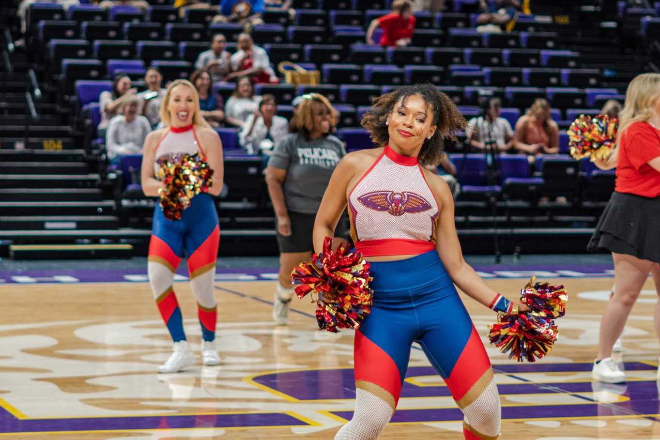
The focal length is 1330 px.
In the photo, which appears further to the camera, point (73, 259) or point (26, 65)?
point (26, 65)

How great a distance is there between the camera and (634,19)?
20562mm

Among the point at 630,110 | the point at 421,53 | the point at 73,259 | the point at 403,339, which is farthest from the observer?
the point at 421,53

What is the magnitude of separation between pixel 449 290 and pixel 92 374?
3.54 meters

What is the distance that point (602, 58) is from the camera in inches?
804

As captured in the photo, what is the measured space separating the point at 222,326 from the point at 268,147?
5.17 m

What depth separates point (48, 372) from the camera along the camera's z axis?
7970 mm

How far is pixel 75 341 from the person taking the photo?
920 centimetres

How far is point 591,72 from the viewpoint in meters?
17.9

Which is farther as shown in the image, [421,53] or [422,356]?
[421,53]

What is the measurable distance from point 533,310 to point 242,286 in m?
7.70

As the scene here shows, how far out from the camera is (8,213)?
48.6 ft

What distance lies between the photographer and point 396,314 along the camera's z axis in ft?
16.1

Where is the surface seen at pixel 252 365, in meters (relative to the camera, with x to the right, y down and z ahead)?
(-0.48, 0.91, 8.33)

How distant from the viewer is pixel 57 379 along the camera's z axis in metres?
7.76

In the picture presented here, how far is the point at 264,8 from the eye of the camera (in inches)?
703

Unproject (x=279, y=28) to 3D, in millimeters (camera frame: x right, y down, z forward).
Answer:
(-661, -2509, 17340)

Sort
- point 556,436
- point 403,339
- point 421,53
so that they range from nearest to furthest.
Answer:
point 403,339 < point 556,436 < point 421,53

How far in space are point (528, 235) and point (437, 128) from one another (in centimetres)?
1052

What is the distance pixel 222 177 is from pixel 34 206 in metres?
7.40

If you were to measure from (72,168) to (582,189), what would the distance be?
6.10 m

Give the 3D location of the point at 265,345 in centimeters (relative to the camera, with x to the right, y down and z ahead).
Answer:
(-44, 86, 912)

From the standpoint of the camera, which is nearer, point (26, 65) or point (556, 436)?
point (556, 436)
